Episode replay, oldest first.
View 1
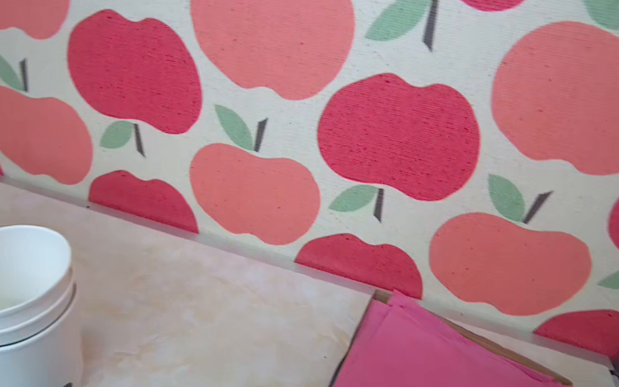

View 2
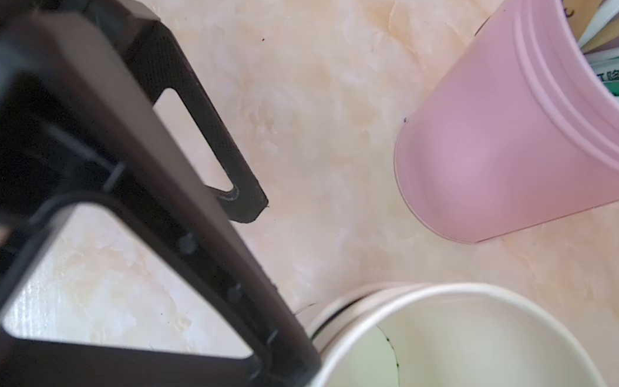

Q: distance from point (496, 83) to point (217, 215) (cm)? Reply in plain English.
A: It comes to 15.3 centimetres.
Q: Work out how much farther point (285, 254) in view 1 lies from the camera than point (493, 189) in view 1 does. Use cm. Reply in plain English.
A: Around 10.6 centimetres deeper.
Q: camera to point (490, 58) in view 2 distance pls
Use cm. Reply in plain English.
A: 18.0 centimetres from the camera.
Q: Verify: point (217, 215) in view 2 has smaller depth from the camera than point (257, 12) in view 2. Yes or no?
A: yes
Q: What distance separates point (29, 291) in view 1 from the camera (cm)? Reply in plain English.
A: It's roughly 32.6 centimetres from the lens.
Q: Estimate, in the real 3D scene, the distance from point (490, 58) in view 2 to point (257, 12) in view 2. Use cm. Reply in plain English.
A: That's roughly 18.9 centimetres.
